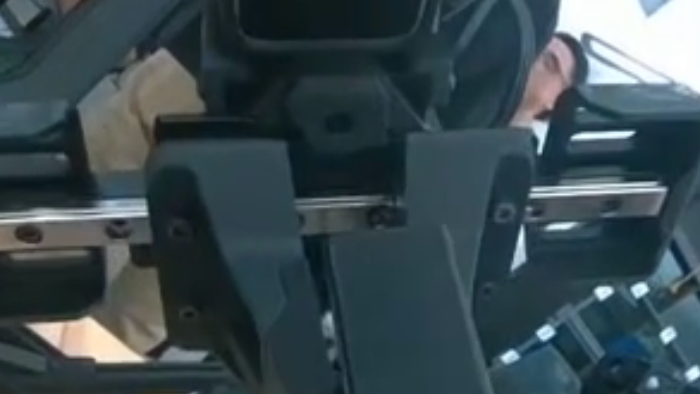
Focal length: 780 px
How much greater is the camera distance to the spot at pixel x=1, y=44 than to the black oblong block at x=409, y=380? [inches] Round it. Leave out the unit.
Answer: 102
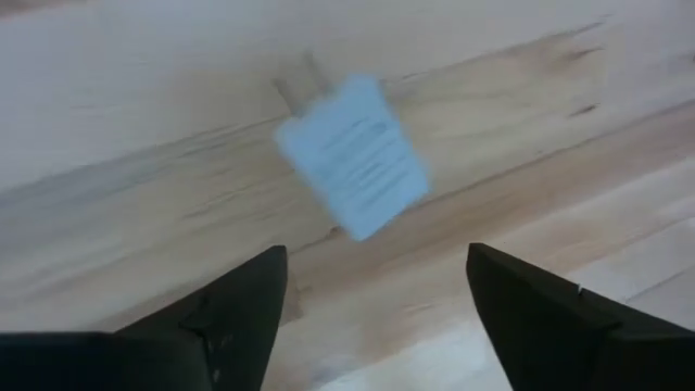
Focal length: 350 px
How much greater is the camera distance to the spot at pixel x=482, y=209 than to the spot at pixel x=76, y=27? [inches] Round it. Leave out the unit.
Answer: 3
